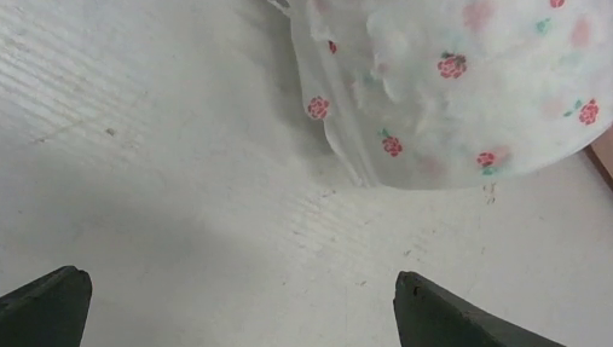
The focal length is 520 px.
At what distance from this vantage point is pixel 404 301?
0.139m

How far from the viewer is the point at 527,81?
185 mm

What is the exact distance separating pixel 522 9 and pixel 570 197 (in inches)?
9.92

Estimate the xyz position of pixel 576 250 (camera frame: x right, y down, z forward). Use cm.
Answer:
(19.9, 5.8, 40.2)

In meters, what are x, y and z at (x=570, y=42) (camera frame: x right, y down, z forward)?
(0.086, -0.043, 0.186)

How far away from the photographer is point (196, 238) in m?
0.234

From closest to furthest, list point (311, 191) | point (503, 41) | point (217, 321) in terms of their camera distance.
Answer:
1. point (503, 41)
2. point (217, 321)
3. point (311, 191)

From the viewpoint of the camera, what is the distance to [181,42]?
0.221 metres

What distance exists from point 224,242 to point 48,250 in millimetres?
78

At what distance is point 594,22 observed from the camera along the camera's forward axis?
0.190 m

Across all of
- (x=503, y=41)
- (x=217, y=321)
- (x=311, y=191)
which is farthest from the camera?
(x=311, y=191)

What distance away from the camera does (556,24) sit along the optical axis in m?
0.182

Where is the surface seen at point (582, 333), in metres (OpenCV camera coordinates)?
(0.218, 0.128, 0.425)

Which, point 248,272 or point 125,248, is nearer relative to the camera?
point 125,248

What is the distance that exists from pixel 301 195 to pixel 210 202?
49mm

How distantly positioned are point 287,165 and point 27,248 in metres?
0.122

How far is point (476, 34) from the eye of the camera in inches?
7.04

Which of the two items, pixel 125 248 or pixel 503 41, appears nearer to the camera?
pixel 503 41

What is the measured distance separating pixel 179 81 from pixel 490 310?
0.846 feet

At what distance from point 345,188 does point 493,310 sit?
0.520 ft

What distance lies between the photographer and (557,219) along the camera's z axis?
384 millimetres

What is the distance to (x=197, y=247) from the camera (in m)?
0.235

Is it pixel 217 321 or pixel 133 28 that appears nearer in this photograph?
pixel 133 28
